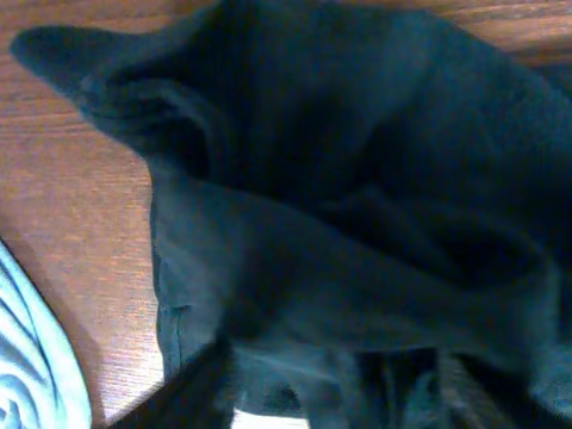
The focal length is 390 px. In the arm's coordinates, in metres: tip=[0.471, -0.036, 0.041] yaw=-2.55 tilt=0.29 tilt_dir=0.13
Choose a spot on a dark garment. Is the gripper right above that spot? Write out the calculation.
Dark garment: pixel (430, 204)
Going straight down, the gripper lands at: (365, 284)
Gap right in the image ~ 0.018 m
Gap up in the image ~ 0.029 m
Image right, in the arm's axes = (cos(yaw), sin(yaw)) = (cos(-2.55), sin(-2.55)) = (-0.830, -0.558)
Image up, in the arm's axes = (-sin(yaw), cos(yaw)) = (0.558, -0.830)
Move = gap right * image right + gap up * image up = 0.018 * (-0.830, -0.558) + 0.029 * (0.558, -0.830) = (0.001, -0.034) m
Goal = tip + move = (0.471, -0.036) + (0.001, -0.034) = (0.472, -0.070) m
Length of the move = sqrt(0.001**2 + (-0.034)**2) = 0.034 m
Lined up (within 0.02 m)? 0.034 >= 0.02, so no
